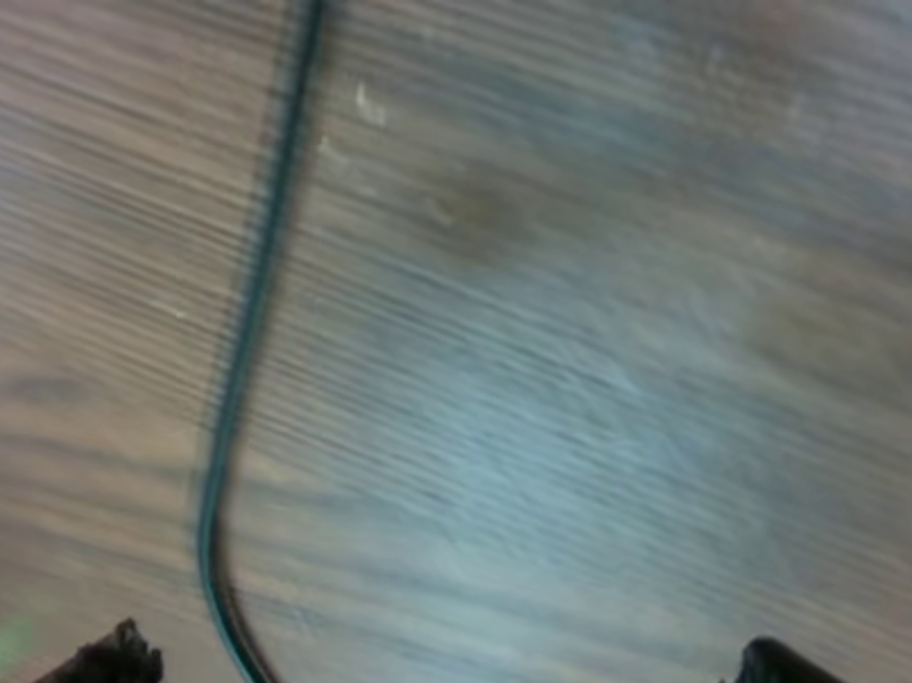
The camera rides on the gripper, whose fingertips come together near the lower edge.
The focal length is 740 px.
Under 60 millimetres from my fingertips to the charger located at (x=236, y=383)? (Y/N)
N.
